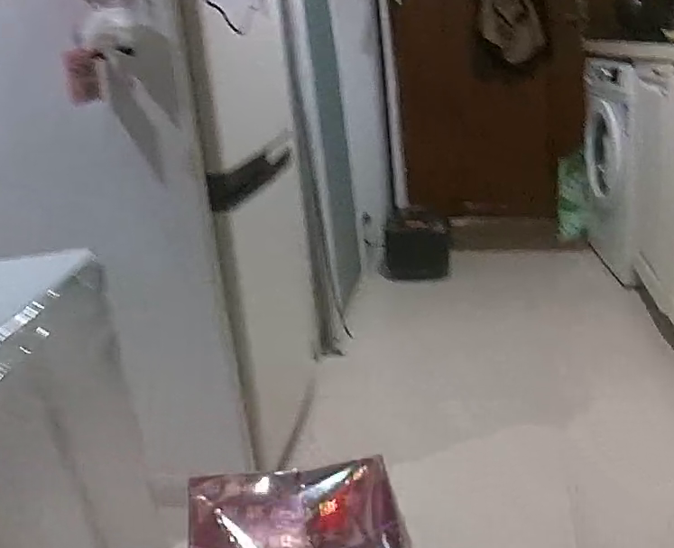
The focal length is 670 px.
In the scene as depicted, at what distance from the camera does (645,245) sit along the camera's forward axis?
7.022 ft

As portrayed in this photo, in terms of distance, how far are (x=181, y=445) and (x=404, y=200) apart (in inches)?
80.35

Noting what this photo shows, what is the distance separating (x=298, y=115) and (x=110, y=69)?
71.2 cm

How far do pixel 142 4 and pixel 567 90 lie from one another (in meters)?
2.392

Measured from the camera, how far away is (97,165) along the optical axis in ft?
3.870

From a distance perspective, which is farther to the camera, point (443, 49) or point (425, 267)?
point (443, 49)

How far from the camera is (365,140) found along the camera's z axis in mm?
2824

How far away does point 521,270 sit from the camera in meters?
2.659

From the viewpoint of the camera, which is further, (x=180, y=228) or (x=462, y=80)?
(x=462, y=80)

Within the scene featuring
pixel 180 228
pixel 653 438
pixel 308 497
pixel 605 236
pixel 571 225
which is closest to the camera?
pixel 308 497

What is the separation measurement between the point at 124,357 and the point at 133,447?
2.293ft

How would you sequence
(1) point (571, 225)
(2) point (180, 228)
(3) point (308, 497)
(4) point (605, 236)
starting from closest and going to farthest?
1. (3) point (308, 497)
2. (2) point (180, 228)
3. (4) point (605, 236)
4. (1) point (571, 225)

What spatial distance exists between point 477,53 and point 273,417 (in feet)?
7.110

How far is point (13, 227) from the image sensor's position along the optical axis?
1.249m

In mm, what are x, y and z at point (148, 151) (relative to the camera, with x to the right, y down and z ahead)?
(-329, -227, 1160)

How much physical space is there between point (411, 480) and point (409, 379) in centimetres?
47.9

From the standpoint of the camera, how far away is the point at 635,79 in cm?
207.8

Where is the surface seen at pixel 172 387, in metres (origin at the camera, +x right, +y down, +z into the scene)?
(-0.332, 0.224, 1.322)

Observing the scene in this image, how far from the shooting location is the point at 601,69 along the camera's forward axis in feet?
8.035

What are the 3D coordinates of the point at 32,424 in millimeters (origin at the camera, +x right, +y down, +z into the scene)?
(-237, 109, 477)

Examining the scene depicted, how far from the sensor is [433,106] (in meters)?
3.069

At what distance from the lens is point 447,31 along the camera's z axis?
2951 millimetres

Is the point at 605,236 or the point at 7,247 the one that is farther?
the point at 605,236
